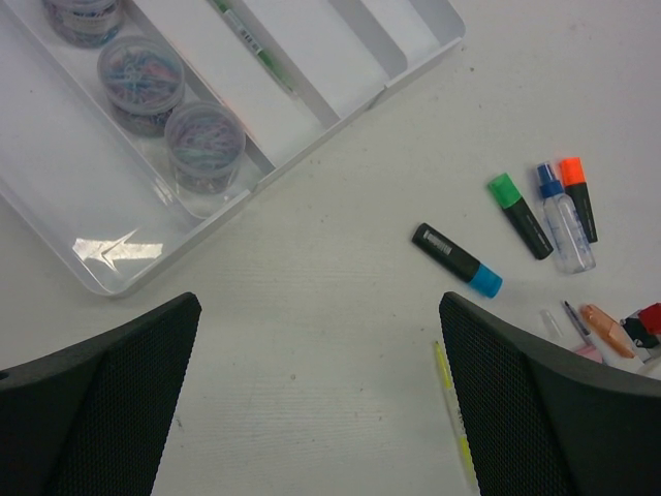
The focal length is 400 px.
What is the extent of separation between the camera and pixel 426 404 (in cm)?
38.6

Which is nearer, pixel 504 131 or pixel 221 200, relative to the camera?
pixel 221 200

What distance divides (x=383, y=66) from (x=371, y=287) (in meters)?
0.235

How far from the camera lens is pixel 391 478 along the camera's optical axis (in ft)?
1.192

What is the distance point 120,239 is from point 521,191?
0.420 m

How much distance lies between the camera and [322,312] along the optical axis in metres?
0.369

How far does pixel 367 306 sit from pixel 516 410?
29.6 centimetres

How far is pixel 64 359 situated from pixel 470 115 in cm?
46.8

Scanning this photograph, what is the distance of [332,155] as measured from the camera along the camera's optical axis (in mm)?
398

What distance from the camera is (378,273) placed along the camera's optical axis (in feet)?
1.289

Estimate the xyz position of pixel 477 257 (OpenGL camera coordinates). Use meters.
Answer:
(0.151, -0.007, -0.432)

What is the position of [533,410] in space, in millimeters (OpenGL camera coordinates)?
(40, -32, -81)

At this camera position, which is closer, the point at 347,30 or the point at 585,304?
the point at 347,30

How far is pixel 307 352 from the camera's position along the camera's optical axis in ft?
1.176

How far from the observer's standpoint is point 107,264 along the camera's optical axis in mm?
318

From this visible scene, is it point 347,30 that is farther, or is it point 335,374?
point 347,30

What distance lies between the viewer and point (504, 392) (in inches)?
3.71

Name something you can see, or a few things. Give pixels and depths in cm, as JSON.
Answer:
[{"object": "blue-capped black highlighter", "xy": [455, 259], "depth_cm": 40.6}]
